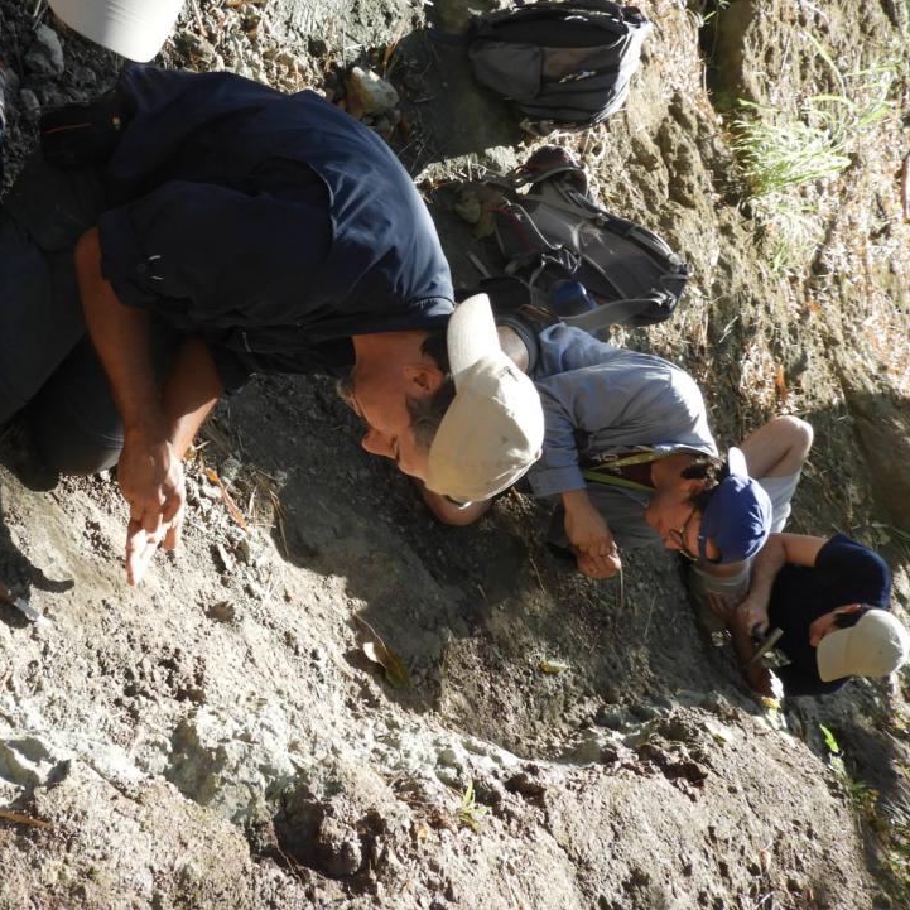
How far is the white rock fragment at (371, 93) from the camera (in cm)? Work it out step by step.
Edge pixels: (345, 94), (398, 95)
Real span ≈ 18.7 cm
Span in the image = √((398 - 345)² + (95 - 94)²) = 53 px
Focal length ≈ 1140 px
Distance = focal length × real span / span in the image = 1140 × 18.7 / 53 = 402.2 cm
